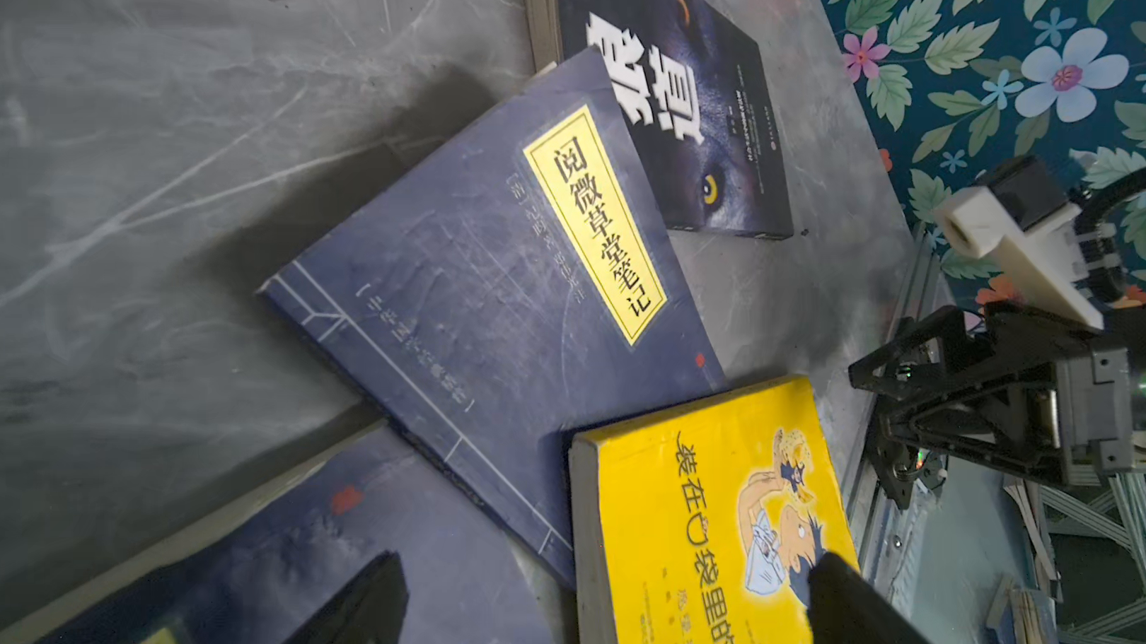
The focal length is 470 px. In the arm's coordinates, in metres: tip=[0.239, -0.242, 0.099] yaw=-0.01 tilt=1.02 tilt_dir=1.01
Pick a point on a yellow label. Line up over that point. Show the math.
Yellow label: at (570, 162)
Going straight down, the gripper lands at: (455, 544)
Error right in the image ~ 0.021 m
Error up in the image ~ 0.130 m
Image right, in the arm's axes = (cos(yaw), sin(yaw)) = (cos(-0.01), sin(-0.01)) = (1.000, -0.010)
Image up, in the arm's axes = (-sin(yaw), cos(yaw)) = (0.010, 1.000)
Move = error right * image right + error up * image up = 0.021 * (1.000, -0.010) + 0.130 * (0.010, 1.000) = (0.022, 0.130) m
New position = tip + move = (0.239, -0.242) + (0.022, 0.130) = (0.261, -0.112) m
Length of the move = sqrt(0.022**2 + 0.130**2) = 0.132 m
Lined up before moving (within 0.02 m)? 0.132 >= 0.02, so no
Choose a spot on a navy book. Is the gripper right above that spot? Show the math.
Navy book: at (494, 297)
Going straight down, the gripper lands at: (455, 544)
Error right in the image ~ -0.001 m
Error up in the image ~ 0.074 m
Image right, in the arm's axes = (cos(yaw), sin(yaw)) = (cos(-0.01), sin(-0.01)) = (1.000, -0.010)
Image up, in the arm's axes = (-sin(yaw), cos(yaw)) = (0.010, 1.000)
Move = error right * image right + error up * image up = -0.001 * (1.000, -0.010) + 0.074 * (0.010, 1.000) = (0.000, 0.074) m
New position = tip + move = (0.239, -0.242) + (0.000, 0.074) = (0.239, -0.168) m
Length of the move = sqrt(0.000**2 + 0.074**2) = 0.074 m
Lined up (within 0.02 m)? 0.074 >= 0.02, so no
